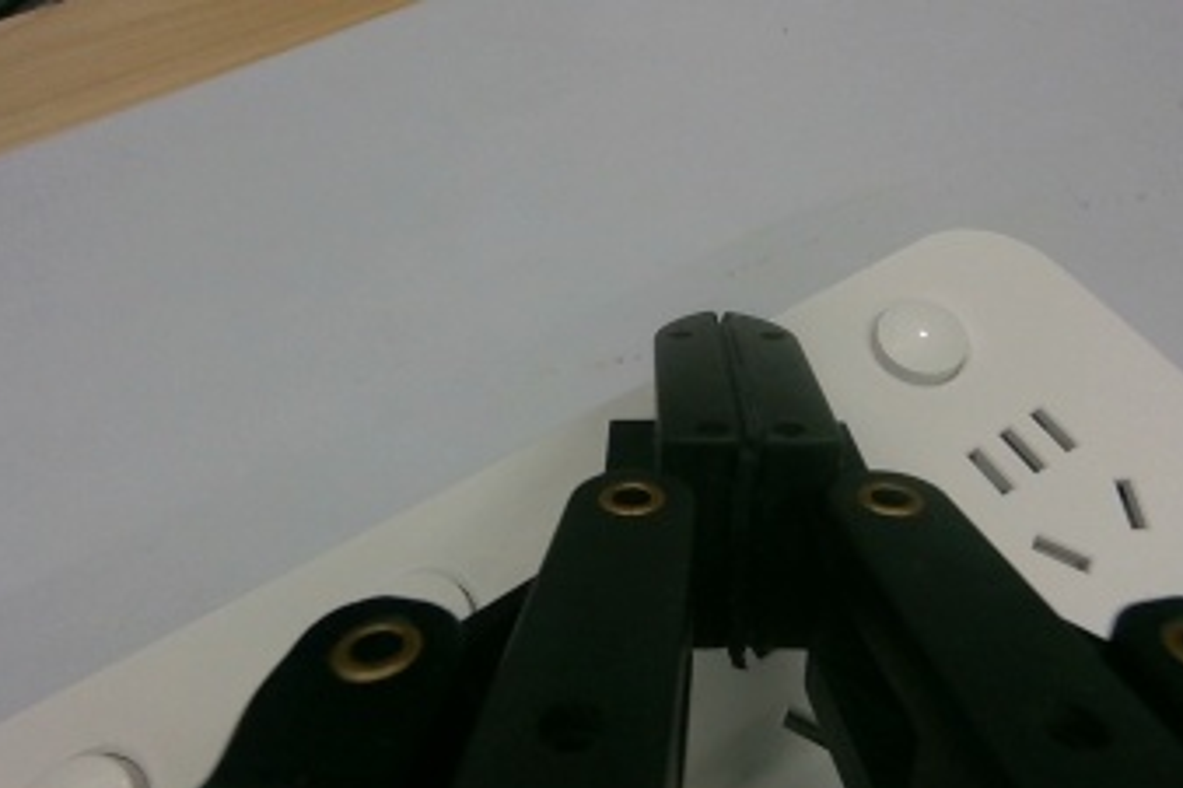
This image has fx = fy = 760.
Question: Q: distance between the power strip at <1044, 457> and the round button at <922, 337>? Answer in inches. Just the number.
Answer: 1.0

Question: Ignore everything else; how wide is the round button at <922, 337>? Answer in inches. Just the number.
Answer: 0.6

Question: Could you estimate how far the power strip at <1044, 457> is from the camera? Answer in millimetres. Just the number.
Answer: 112

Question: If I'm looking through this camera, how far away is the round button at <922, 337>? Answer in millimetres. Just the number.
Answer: 121

